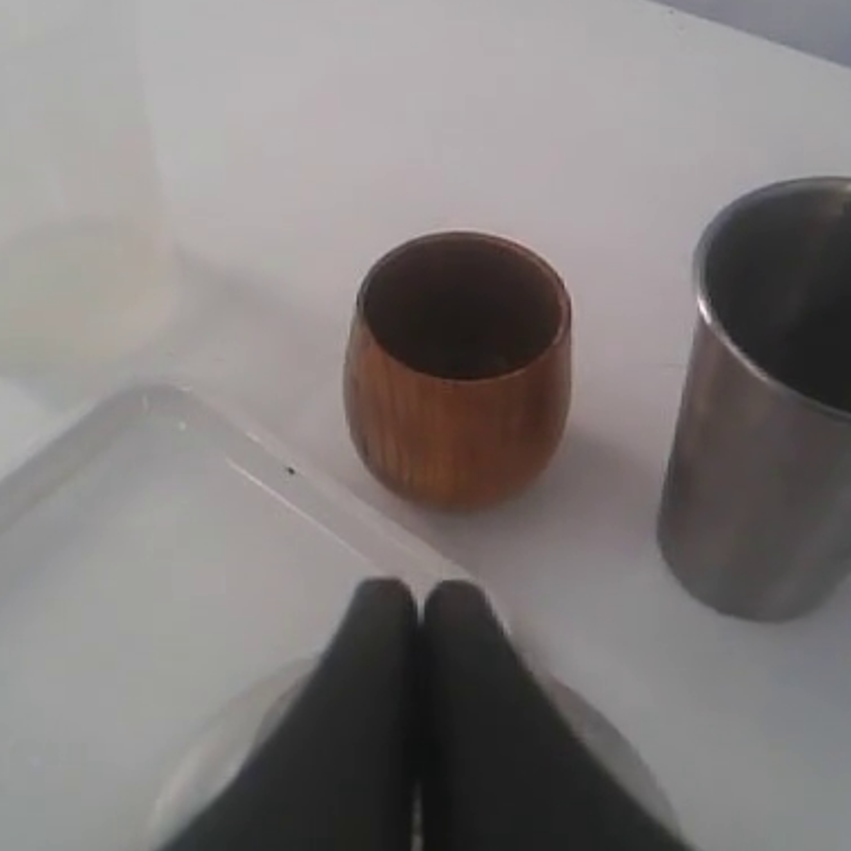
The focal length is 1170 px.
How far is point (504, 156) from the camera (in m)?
0.517
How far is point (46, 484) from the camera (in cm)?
38.9
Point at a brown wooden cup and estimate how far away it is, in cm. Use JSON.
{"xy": [459, 353], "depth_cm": 38.9}
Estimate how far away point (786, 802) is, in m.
0.332
